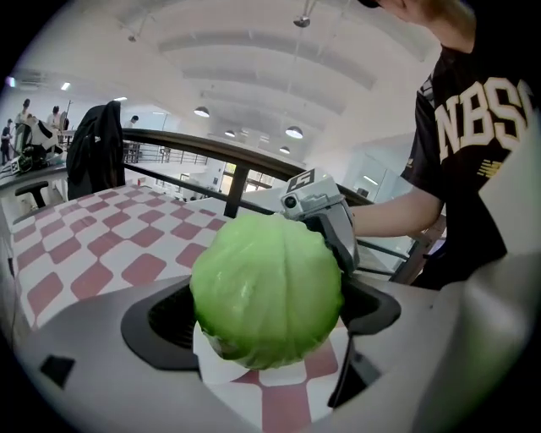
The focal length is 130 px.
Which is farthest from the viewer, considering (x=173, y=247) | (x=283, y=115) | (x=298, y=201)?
(x=283, y=115)

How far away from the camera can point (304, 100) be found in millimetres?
2988

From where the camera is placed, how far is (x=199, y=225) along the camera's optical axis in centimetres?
39.3

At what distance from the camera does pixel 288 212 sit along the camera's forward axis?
185 millimetres

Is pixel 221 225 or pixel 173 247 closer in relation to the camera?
pixel 173 247

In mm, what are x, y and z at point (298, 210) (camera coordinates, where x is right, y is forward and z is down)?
(42, 180, -8)

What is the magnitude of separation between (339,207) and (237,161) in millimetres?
479

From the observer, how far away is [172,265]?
22.4 centimetres

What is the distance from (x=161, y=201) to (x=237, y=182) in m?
0.333

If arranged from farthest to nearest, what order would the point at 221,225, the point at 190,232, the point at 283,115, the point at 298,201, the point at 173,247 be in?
1. the point at 283,115
2. the point at 221,225
3. the point at 190,232
4. the point at 173,247
5. the point at 298,201

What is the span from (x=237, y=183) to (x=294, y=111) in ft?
15.513

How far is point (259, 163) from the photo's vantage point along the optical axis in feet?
1.666

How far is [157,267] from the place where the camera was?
200 millimetres

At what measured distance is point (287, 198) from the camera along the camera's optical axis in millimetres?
183

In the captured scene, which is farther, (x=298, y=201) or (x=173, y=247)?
(x=173, y=247)

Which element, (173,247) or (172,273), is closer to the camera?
(172,273)

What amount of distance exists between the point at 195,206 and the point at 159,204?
0.147 metres

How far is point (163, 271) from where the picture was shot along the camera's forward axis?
7.83 inches

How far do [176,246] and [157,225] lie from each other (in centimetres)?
11.3

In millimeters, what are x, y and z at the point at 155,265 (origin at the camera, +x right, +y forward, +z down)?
(-232, 201, 104)

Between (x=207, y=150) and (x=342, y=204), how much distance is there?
0.570 metres

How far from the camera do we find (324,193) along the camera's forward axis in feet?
0.578

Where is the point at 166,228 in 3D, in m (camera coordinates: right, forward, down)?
(-0.299, 0.311, 0.039)
